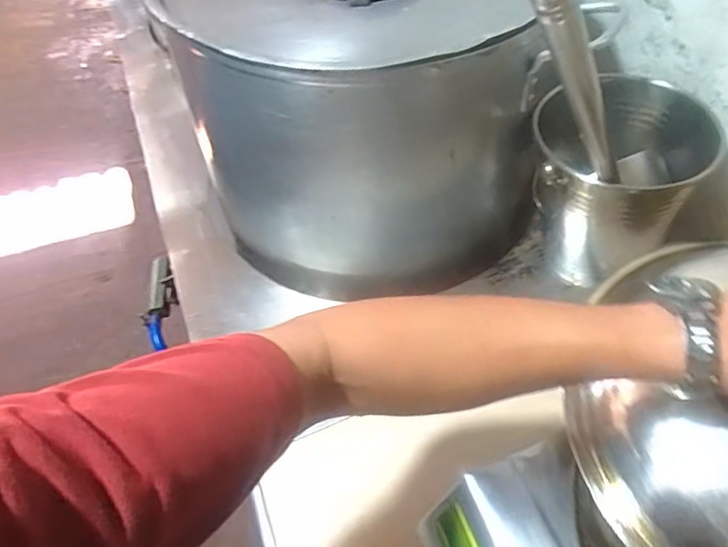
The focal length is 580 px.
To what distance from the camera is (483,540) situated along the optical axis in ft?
1.514

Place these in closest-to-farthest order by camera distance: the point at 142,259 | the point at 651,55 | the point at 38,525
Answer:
the point at 38,525
the point at 651,55
the point at 142,259

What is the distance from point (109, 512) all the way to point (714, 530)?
38.9 cm

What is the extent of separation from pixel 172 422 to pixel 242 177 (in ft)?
1.598

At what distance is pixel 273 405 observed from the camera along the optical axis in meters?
0.297

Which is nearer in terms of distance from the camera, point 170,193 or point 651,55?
point 651,55

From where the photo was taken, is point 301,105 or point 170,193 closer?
point 301,105

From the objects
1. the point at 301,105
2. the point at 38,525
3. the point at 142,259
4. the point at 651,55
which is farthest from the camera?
the point at 142,259

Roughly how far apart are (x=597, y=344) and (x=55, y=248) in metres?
2.247

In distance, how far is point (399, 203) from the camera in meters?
0.697

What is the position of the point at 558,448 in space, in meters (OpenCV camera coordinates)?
(0.162, 0.143, 0.482)

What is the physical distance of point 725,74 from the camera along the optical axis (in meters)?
0.627

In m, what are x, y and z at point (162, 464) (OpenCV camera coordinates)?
(-0.080, 0.075, 0.253)

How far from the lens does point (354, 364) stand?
34.1 centimetres

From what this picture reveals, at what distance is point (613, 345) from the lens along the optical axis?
0.328 meters

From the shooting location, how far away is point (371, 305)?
1.168 feet

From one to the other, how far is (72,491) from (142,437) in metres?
0.032

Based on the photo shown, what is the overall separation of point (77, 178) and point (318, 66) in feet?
7.406

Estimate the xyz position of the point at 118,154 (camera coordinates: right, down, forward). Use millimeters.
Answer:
(-1008, -501, 2512)

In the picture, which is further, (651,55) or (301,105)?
(651,55)

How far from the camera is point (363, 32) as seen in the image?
0.572 m

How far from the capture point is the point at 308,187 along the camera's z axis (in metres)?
0.658

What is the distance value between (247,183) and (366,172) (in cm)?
16.1
